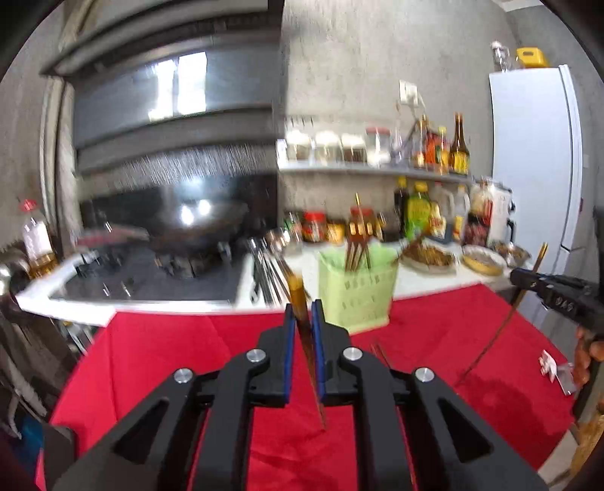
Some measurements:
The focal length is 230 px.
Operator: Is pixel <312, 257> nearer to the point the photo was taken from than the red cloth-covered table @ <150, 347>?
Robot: No.
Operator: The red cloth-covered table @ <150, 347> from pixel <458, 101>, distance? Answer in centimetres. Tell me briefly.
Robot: Roughly 140.5 cm.
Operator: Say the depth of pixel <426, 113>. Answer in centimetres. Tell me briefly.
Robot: Close to 74.5 cm.
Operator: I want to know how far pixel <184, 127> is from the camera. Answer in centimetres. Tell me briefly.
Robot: 64.6 cm or so.
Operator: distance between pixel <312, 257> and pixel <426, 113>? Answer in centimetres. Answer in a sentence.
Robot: I'd say 78.1 cm.
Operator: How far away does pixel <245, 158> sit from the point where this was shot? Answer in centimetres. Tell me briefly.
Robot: About 75.6 cm from the camera.
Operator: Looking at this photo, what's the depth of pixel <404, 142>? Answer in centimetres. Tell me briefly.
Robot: 70.6 cm, roughly.
